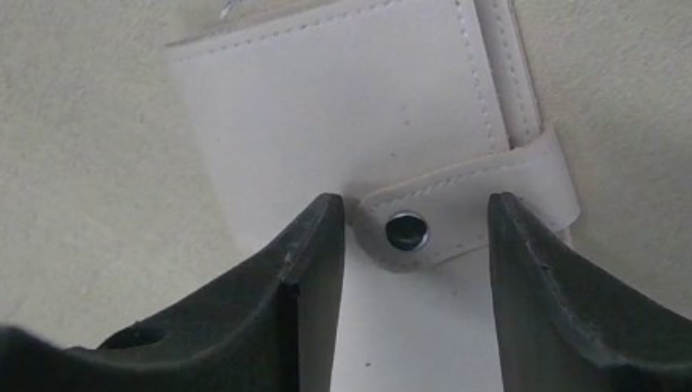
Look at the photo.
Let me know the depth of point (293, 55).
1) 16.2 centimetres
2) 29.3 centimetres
1) 16.2 centimetres
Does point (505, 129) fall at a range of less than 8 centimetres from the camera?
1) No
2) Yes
1) No
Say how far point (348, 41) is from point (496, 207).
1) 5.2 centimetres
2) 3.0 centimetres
1) 5.2 centimetres
